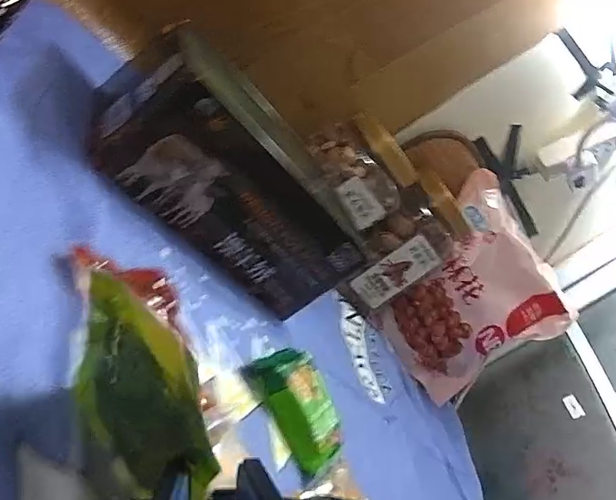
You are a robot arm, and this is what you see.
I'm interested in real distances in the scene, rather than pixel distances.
**How far is point (417,271) located from point (486,329)?**
0.136 meters.

**Checking: how far is point (417,271) from my camera right now?**
0.653 meters.

**Point (486,329): less than 1.6 meters from camera?**
Yes.

